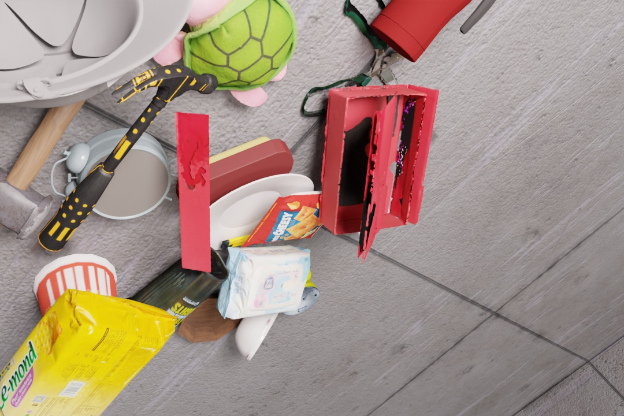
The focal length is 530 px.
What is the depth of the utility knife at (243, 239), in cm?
90.5
